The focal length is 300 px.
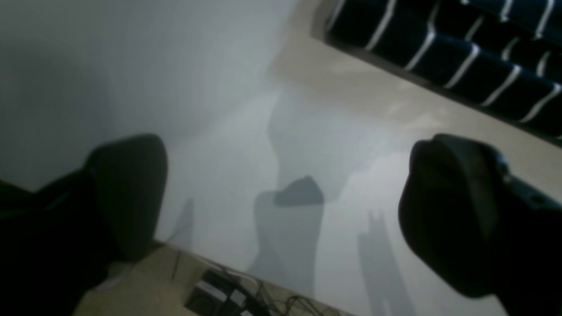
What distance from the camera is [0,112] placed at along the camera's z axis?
162 mm

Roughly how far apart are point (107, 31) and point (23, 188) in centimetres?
9.3

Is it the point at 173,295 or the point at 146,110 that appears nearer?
the point at 146,110

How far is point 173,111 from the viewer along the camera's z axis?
16.6cm

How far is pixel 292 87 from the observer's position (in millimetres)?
172

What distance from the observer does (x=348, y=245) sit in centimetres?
16.3

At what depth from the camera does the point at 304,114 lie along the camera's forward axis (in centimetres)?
17.1

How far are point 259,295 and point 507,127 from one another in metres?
0.802

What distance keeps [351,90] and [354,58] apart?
2.0 centimetres

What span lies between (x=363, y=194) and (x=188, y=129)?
102mm

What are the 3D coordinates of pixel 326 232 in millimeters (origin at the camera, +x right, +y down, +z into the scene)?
(25, 41, 163)

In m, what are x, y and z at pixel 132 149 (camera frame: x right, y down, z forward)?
(-0.040, -0.002, 0.082)

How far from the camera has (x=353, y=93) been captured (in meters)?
0.175

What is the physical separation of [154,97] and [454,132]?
0.172m

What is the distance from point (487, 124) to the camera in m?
0.179

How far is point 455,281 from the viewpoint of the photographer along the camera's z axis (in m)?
0.070

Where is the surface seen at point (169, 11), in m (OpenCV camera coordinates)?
(-0.063, -0.082, 0.175)

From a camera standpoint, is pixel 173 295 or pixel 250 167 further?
pixel 173 295

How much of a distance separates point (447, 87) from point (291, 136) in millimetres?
96

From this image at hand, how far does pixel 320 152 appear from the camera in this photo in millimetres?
169

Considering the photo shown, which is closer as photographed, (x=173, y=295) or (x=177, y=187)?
(x=177, y=187)
